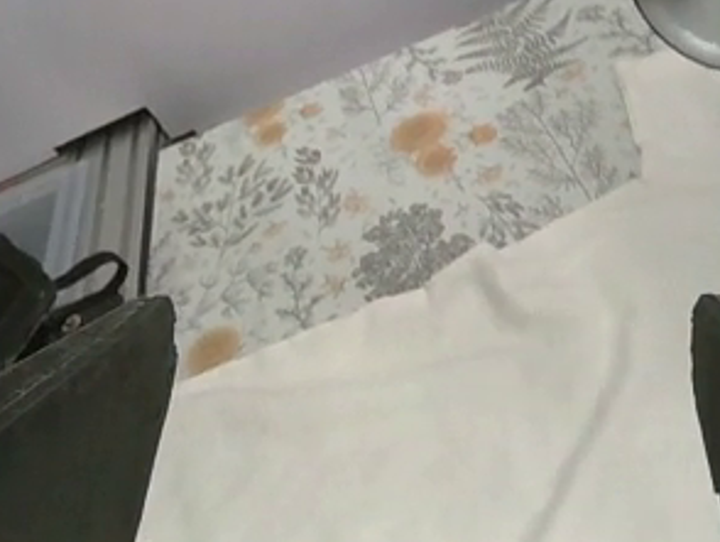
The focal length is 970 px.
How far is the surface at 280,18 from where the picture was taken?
about 33.1 in

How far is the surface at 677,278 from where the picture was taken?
about 20.9 in

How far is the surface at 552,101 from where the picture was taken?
about 26.7 in

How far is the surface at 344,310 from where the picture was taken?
about 24.6 in

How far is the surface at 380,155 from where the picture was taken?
about 28.2 in

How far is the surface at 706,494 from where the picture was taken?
about 17.4 in

